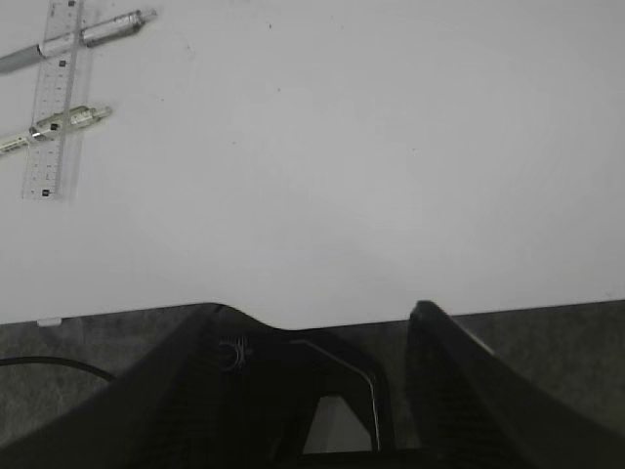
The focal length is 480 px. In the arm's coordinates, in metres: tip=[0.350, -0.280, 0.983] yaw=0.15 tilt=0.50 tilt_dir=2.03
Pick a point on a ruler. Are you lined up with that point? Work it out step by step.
Ruler: pixel (57, 72)
Where the gripper would land: (354, 267)
Error right in the image: about -0.224 m
Error up in the image: about 0.146 m
Image right, in the arm's axes = (cos(yaw), sin(yaw)) = (cos(0.15), sin(0.15)) = (0.989, 0.149)
Image up, in the arm's axes = (-sin(yaw), cos(yaw)) = (-0.149, 0.989)
Move = error right * image right + error up * image up = -0.224 * (0.989, 0.149) + 0.146 * (-0.149, 0.989) = (-0.243, 0.111) m
New position = tip + move = (0.350, -0.280) + (-0.243, 0.111) = (0.107, -0.169) m
Distance to move = sqrt((-0.243)^2 + 0.111^2) = 0.267 m
Lined up (within 0.02 m)? 0.267 >= 0.02, so no
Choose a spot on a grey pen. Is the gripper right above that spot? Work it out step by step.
Grey pen: pixel (124, 24)
Where the gripper would land: (354, 267)
Error right in the image: about -0.175 m
Error up in the image: about 0.183 m
Image right, in the arm's axes = (cos(yaw), sin(yaw)) = (cos(0.15), sin(0.15)) = (0.989, 0.149)
Image up, in the arm's axes = (-sin(yaw), cos(yaw)) = (-0.149, 0.989)
Move = error right * image right + error up * image up = -0.175 * (0.989, 0.149) + 0.183 * (-0.149, 0.989) = (-0.200, 0.155) m
New position = tip + move = (0.350, -0.280) + (-0.200, 0.155) = (0.150, -0.125) m
Distance to move = sqrt((-0.200)^2 + 0.155^2) = 0.253 m
Lined up (within 0.02 m)? 0.253 >= 0.02, so no
